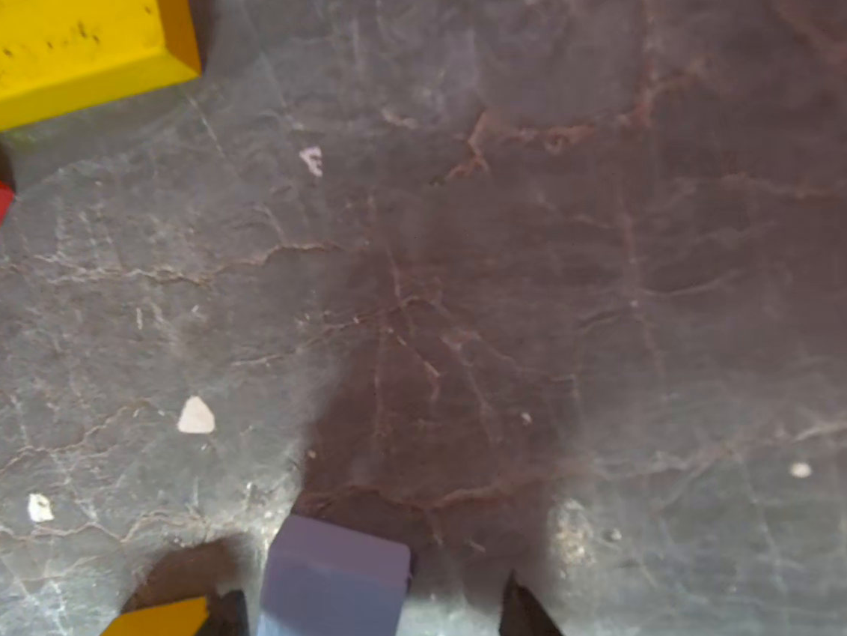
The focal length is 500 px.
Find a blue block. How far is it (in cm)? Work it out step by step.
Position in the image: (336, 576)
Opposite edges: (261, 603), (395, 634)
Apparent size = sqrt((395 - 261)^2 + (634 - 603)^2) = 138 px
Actual size ≈ 2.7 cm
Distance = focal length * actual size / apparent size = 500 * 2.7 / 138 = 9.8 cm
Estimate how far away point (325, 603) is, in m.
0.100
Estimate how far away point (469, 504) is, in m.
0.109
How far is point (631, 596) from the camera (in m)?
0.107
